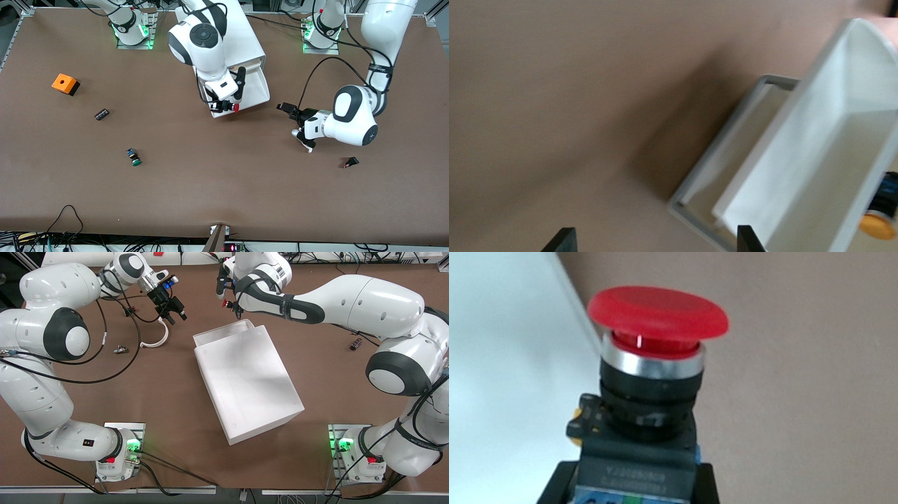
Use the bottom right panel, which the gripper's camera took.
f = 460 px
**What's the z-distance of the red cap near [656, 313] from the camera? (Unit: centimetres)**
12.2cm

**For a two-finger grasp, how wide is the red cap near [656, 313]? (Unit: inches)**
1.5in

